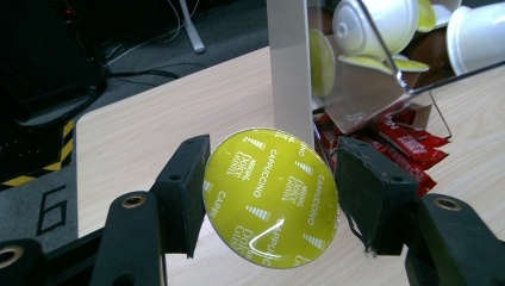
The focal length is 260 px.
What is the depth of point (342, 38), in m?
0.171
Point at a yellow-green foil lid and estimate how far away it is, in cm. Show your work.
Position in the image: (270, 199)
Edge pixels: (270, 129), (270, 266)
Size in pixels = 266 - 129 = 137 px
Real size ≈ 4.8 cm
Depth = focal length × real size / size in pixels = 260 × 4.8 / 137 = 9.1 cm
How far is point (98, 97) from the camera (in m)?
1.552
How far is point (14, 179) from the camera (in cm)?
121.8
